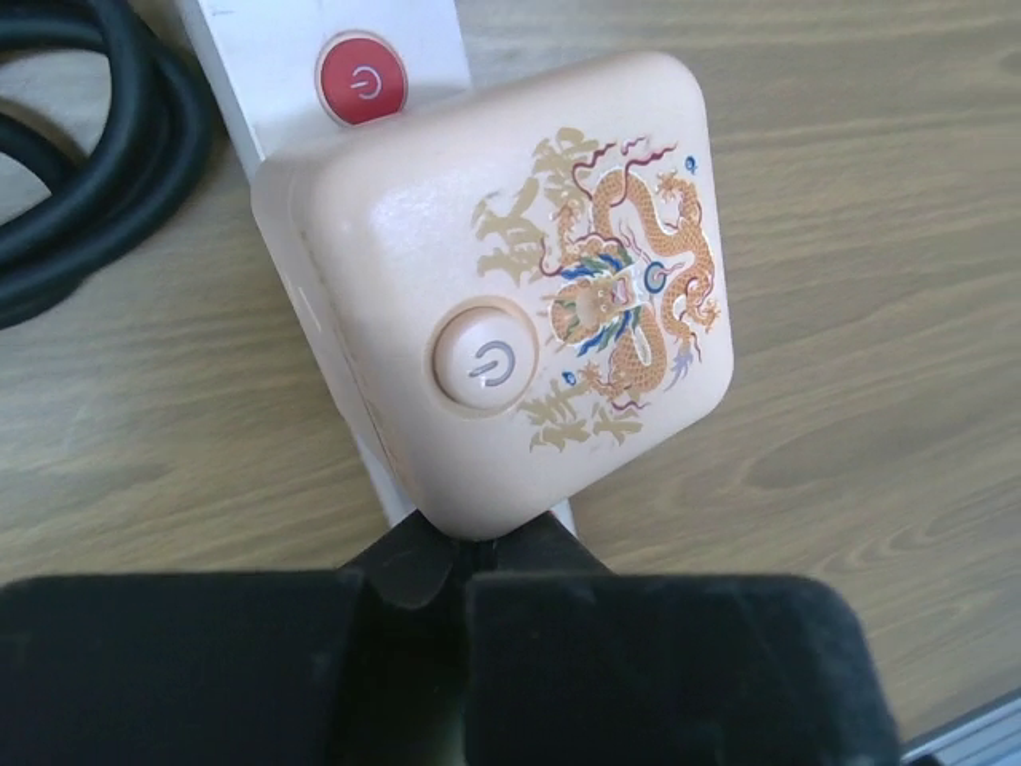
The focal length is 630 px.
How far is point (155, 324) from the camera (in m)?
0.149
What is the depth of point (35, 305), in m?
0.129
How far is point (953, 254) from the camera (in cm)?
23.9
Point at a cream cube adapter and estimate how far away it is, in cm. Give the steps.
Position in the image: (504, 259)
Endpoints: (460, 98), (582, 488)
Apparent size = √((582 - 460)² + (488 - 98)²) = 409 px
Real size ≈ 5.6 cm
Distance = focal length × real size / apparent size = 630 × 5.6 / 409 = 8.6 cm
